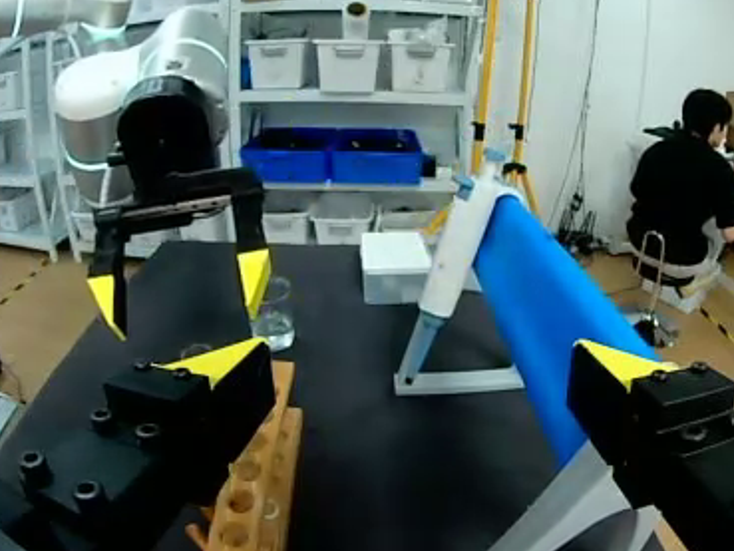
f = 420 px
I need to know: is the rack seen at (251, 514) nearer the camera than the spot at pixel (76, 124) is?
yes
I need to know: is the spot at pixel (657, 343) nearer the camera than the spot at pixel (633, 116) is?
yes
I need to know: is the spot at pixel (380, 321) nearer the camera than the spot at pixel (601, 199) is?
yes
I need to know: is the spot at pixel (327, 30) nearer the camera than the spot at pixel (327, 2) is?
no
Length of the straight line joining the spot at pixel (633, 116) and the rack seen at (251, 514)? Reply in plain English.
From the spot at pixel (633, 116) to the rack seen at (251, 514) it is 2.92 meters.
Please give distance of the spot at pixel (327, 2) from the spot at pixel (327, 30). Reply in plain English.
Measured point to point, the spot at pixel (327, 2) and the spot at pixel (327, 30) are 0.46 meters apart.
